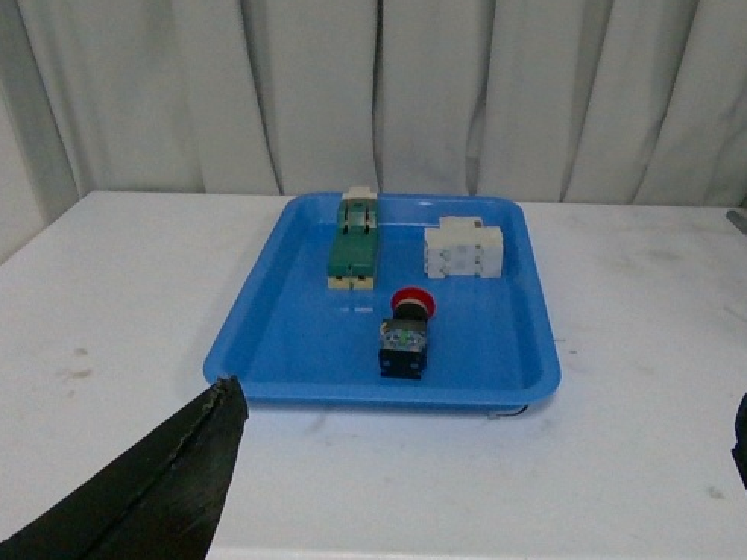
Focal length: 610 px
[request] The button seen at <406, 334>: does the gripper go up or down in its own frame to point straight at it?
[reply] down
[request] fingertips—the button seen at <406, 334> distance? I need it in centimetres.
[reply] ~37.6 cm
